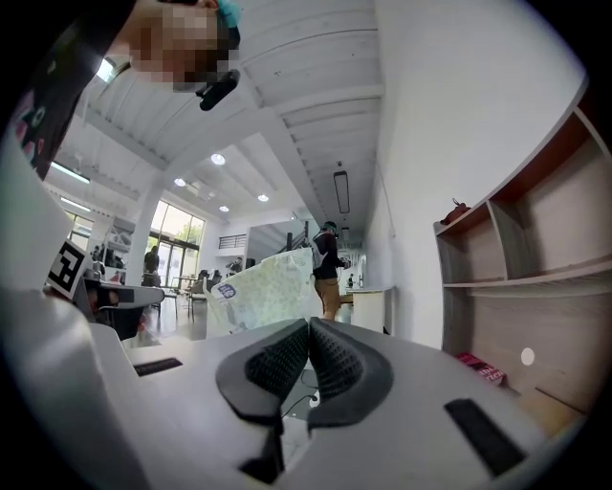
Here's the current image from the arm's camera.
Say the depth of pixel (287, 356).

About 0.073 meters.

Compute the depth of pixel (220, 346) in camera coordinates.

About 0.054 meters.

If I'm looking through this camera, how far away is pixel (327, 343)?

About 0.081 meters.

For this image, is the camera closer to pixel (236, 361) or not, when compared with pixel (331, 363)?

Yes.

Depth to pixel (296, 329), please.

About 0.085 meters.

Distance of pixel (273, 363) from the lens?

About 0.061 meters.

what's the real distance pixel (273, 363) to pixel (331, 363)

About 0.039 meters.

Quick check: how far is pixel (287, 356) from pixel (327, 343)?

About 0.026 meters.

